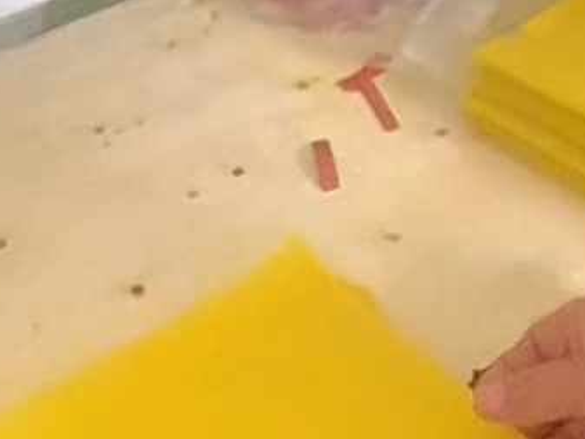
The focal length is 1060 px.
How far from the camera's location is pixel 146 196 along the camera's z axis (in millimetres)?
618

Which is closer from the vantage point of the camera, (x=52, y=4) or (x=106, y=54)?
(x=106, y=54)

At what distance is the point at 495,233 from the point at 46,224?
0.251 meters

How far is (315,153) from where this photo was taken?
0.635m

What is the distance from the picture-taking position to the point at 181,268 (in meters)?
0.568

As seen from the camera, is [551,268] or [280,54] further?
[280,54]

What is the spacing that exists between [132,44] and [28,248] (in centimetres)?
21.6

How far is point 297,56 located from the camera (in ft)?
2.368

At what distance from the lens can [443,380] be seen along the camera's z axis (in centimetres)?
43.0

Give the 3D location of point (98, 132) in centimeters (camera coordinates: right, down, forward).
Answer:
(-12.2, -5.4, 67.0)

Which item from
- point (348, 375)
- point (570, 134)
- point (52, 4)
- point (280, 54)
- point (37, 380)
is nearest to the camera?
point (348, 375)

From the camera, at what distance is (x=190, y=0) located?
0.792 m

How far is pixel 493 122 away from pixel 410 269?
118mm

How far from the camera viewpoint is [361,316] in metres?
0.466

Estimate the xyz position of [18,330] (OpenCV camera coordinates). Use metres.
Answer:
(-0.140, 0.057, 0.547)

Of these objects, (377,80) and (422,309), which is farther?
(377,80)

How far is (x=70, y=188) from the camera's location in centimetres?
62.5

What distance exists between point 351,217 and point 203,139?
0.398ft

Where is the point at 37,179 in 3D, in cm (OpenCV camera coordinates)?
(-15.1, -2.3, 63.4)

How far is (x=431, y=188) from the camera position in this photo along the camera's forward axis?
59.7 cm

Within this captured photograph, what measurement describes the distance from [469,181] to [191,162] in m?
0.167

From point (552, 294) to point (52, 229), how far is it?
0.905ft

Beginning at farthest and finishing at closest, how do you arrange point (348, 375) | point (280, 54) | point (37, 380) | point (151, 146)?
1. point (280, 54)
2. point (151, 146)
3. point (37, 380)
4. point (348, 375)
